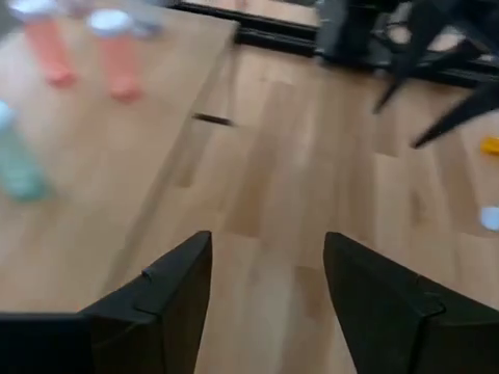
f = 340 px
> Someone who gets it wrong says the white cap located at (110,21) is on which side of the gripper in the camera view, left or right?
right
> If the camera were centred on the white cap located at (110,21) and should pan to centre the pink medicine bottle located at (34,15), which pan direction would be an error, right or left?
right
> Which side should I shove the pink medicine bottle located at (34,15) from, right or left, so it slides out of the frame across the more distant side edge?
left
